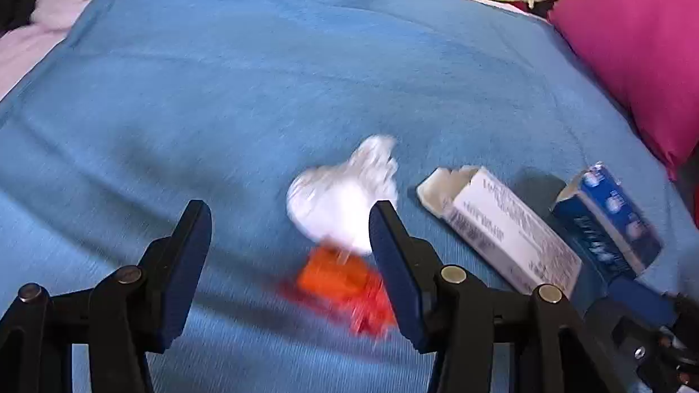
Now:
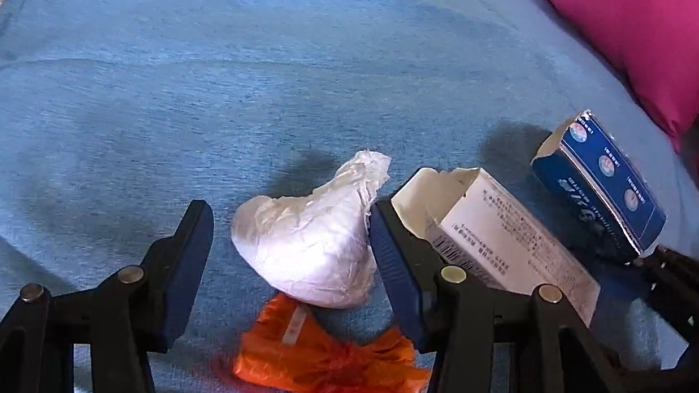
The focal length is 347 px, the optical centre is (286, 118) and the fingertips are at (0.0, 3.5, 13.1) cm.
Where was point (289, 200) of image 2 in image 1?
[339, 175]
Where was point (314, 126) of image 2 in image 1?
[363, 124]
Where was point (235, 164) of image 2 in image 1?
[304, 145]
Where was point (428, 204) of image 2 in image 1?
[443, 191]
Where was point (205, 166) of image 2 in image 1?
[281, 145]
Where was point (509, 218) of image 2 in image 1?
[504, 201]
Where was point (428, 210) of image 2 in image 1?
[443, 195]
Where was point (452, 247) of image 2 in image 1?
[462, 219]
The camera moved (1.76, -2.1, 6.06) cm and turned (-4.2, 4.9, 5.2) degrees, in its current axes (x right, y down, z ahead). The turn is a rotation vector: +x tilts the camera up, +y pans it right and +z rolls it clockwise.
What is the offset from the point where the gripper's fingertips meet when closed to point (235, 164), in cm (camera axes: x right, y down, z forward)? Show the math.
Match in image 1: (304, 145)
Lens distortion: small
Corrected for the turn = (304, 145) rotated by (4.2, -4.9, -5.2) degrees = (276, 119)
Shift in y = 119 − 164 = -45 px
Pixels from centre = 119 − 118 = 1 px
Depth = (focal length × move down − pixels from centre × move ahead) ÷ shift = (347 × (-2.1) − 1 × 6.06) ÷ (-45) = (-728.7 − 6.06) ÷ (-45) = -734.76 ÷ (-45) = 16.3 cm
Right of the camera = (x − centre x) × depth ÷ focal length = (235 − 286) × 16.3 ÷ 347 = -2.4 cm
Down from the camera = (y − centre y) × depth ÷ focal length = (164 − 118) × 16.3 ÷ 347 = 2.2 cm
Offset = (right, down, depth) − fingertips = (-2.4, 2.2, 16.3) − (0.0, 3.5, 13.1) = (-2.4, -1.3, 3.2) cm
If I closed now, would that point be between the fingertips? no
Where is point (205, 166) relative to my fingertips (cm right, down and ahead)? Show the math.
Match in image 1: (281, 145)
Lens distortion: small
Corrected for the turn = (281, 145) rotated by (4.2, -4.9, -5.2) degrees = (253, 121)
Shift in x = 253 − 205 = 48 px
Pixels from centre = 253 − 286 = -33 px
Depth = (focal length × move right − pixels from centre × move ahead) ÷ shift = (347 × 1.76 − (-33) × 6.06) ÷ 48 = (610.72 − (-199.98)) ÷ 48 = 810.7 ÷ 48 = 16.9 cm
Right of the camera = (x − centre x) × depth ÷ focal length = (205 − 286) × 16.9 ÷ 347 = -3.9 cm
Down from the camera = (y − centre y) × depth ÷ focal length = (166 − 118) × 16.9 ÷ 347 = 2.3 cm
Offset = (right, down, depth) − fingertips = (-3.9, 2.3, 16.9) − (0.0, 3.5, 13.1) = (-3.9, -1.2, 3.8) cm
If I closed now, would that point be between the fingertips? no
